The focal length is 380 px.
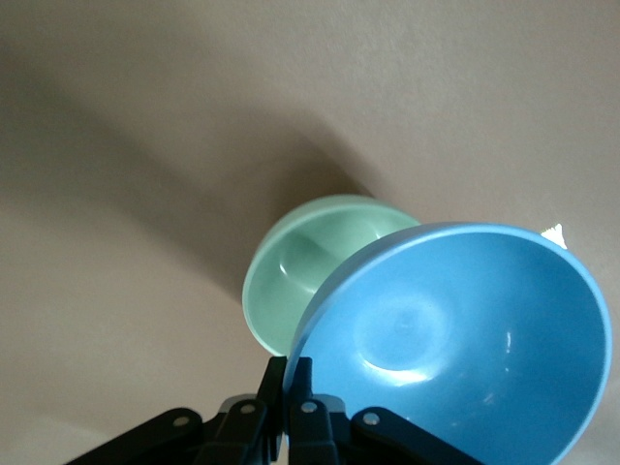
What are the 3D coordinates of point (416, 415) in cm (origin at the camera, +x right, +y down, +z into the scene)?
(5.0, 8.7, 18.1)

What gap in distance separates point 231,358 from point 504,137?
0.281 metres

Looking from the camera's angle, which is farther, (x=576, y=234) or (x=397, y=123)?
(x=576, y=234)

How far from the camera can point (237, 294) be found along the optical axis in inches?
11.63

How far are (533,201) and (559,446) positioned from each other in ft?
0.667

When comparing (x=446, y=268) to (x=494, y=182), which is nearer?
(x=446, y=268)

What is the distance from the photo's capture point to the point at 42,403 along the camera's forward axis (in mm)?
318

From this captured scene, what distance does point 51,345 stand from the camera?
0.957 ft

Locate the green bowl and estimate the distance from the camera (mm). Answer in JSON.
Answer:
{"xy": [305, 272], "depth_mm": 281}

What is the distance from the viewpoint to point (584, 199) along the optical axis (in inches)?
12.04

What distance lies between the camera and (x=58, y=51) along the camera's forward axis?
0.198 metres

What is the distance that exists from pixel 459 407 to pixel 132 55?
0.817ft

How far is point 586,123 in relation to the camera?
27.2 centimetres

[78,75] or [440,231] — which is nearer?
[440,231]

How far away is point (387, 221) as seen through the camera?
245mm

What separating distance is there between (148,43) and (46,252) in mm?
156

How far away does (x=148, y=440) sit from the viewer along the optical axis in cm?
10.1

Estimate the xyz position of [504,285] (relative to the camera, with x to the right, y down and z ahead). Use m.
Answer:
(0.083, 0.021, 0.161)
